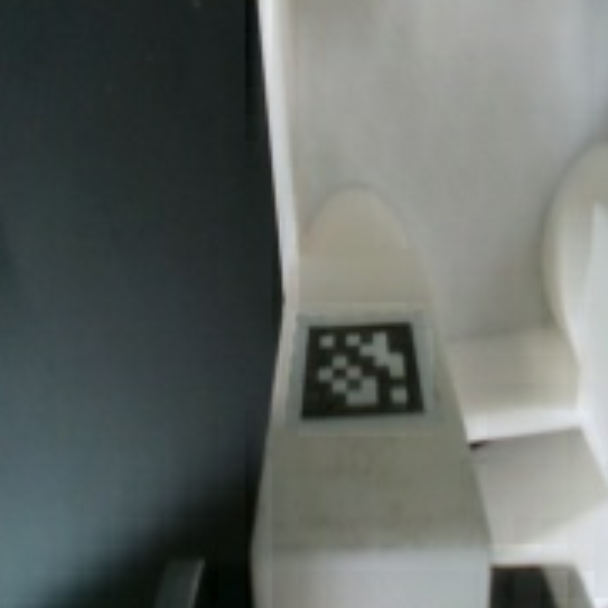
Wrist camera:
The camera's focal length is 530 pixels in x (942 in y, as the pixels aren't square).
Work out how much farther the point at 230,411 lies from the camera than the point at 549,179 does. 2.8 centimetres
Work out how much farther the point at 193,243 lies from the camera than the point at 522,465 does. 2.6 centimetres
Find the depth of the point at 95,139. 15.4 centimetres
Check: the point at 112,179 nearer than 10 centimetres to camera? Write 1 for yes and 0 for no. 0
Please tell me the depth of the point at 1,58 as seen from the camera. 15.1 centimetres
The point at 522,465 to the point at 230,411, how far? 8.8 centimetres
